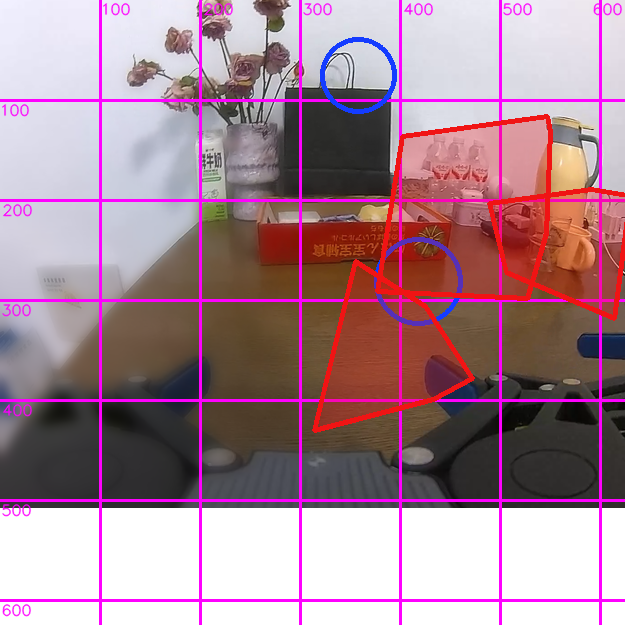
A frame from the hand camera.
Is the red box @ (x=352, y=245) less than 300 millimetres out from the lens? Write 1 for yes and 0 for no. 0
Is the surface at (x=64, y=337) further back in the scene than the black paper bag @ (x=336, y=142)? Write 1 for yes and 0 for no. 1
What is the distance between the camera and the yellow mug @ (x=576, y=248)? 505 millimetres
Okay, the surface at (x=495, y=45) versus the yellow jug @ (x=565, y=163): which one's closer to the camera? The yellow jug @ (x=565, y=163)
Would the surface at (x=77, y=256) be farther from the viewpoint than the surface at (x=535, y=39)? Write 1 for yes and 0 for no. 1
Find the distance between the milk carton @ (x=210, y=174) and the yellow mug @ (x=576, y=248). 833 millimetres
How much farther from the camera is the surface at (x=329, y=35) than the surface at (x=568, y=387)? 685 millimetres
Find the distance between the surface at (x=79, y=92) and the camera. 788 millimetres
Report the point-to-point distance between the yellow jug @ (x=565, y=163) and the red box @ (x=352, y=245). 534 millimetres
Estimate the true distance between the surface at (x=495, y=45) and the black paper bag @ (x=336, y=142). 591 millimetres
